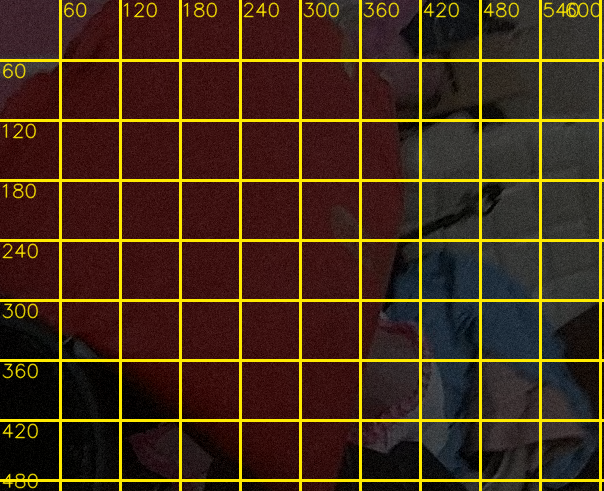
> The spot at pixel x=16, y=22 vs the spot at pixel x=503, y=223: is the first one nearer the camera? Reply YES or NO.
YES
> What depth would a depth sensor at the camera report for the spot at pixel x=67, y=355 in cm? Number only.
53.7
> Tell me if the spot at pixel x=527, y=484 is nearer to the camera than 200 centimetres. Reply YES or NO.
YES
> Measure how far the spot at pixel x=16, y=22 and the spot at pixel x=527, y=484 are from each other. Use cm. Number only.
101.6
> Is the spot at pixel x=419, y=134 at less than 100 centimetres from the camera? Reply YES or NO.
YES
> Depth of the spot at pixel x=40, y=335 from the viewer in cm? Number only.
51.1
